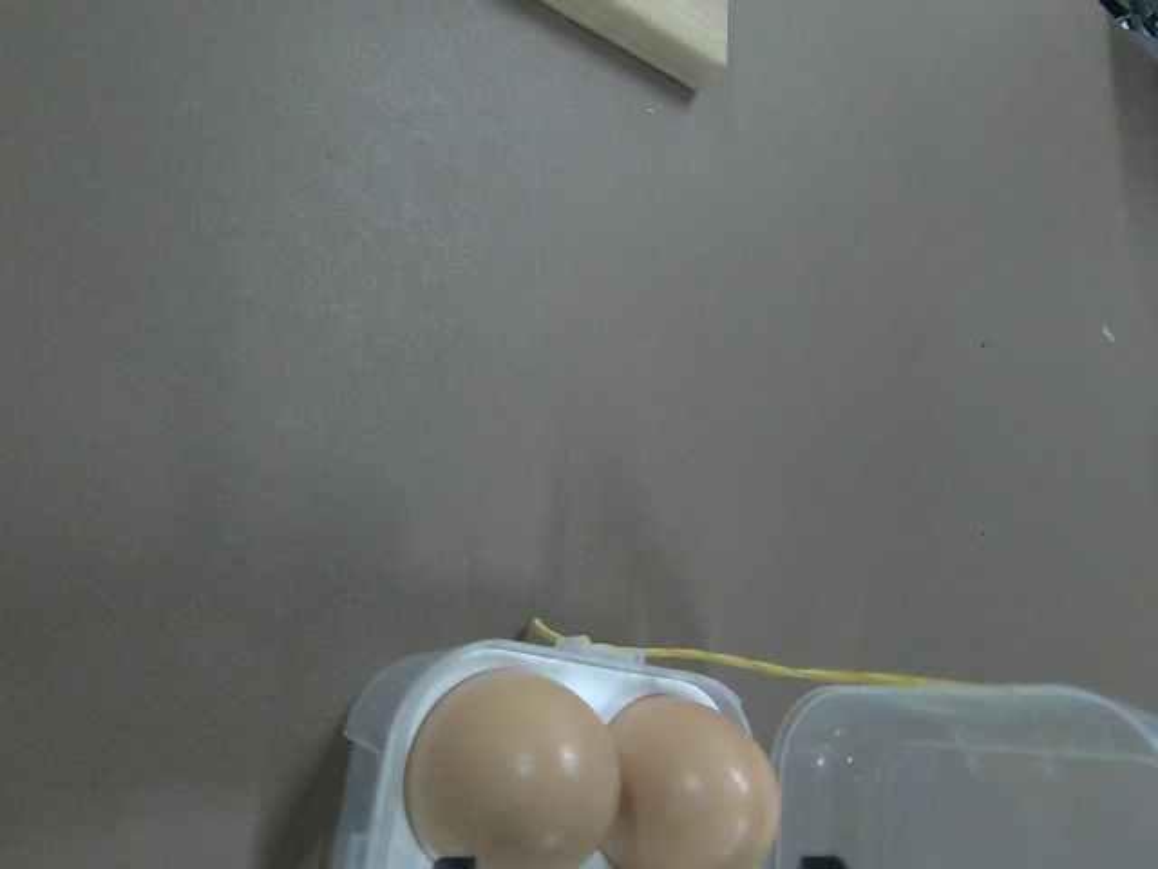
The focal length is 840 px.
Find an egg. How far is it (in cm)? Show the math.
Pixel: (512, 768)
Edge pixels: (406, 769), (617, 769)
Size in pixels = 617 - 406 = 211 px
Actual size ≈ 4.2 cm
Depth = focal length × actual size / size in pixels = 840 × 4.2 / 211 = 16.7 cm
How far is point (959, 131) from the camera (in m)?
0.445
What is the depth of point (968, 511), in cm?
37.3
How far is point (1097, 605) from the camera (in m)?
0.421
